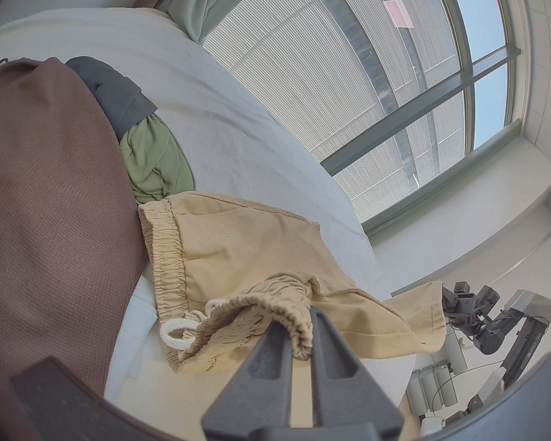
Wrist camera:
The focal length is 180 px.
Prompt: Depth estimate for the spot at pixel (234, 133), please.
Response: 17.4in

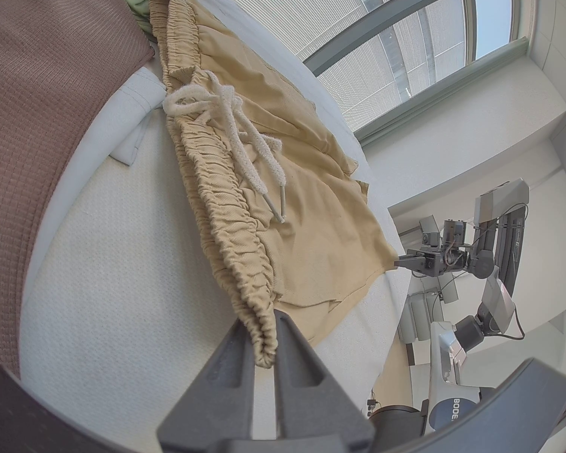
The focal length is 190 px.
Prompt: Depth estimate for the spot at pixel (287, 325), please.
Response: 3.1in

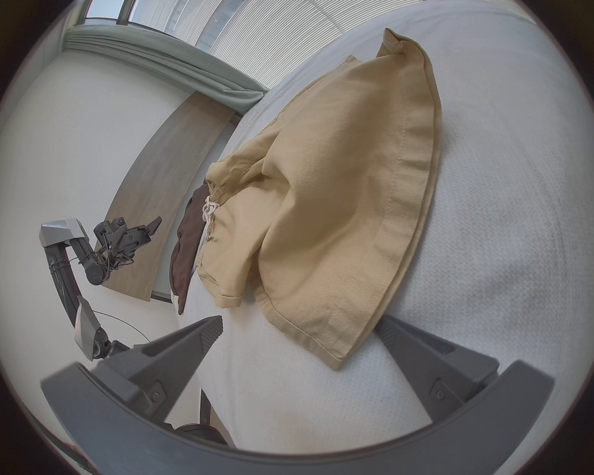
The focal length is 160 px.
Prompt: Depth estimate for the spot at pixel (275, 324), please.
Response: 4.5in

